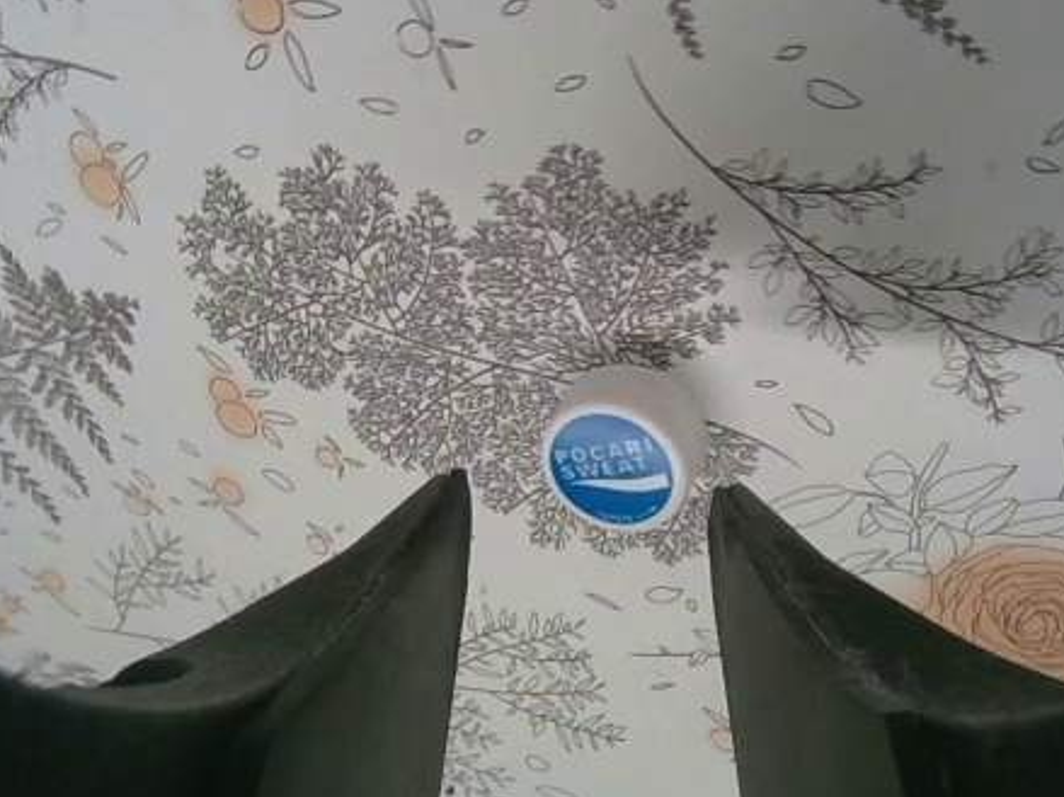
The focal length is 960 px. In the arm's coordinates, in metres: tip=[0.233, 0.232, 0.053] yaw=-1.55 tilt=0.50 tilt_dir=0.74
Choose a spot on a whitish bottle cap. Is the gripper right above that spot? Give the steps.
Whitish bottle cap: pixel (624, 451)
Spot straight below the gripper: (646, 407)
Error right in the image ≈ -0.003 m
Error up in the image ≈ -0.009 m
Image right, in the arm's axes = (cos(yaw), sin(yaw)) = (cos(-1.55), sin(-1.55)) = (0.021, -1.000)
Image up, in the arm's axes = (-sin(yaw), cos(yaw)) = (1.000, 0.021)
Move = error right × image right + error up × image up = -0.003 × (0.021, -1.000) + (-0.009) × (1.000, 0.021) = (-0.009, 0.003) m
Goal = tip + move = (0.233, 0.232) + (-0.009, 0.003) = (0.224, 0.235) m
Length of the move = √((-0.009)² + 0.003²) = 0.009 m
Lined up (within 0.02 m)? 0.009 < 0.02, so yes
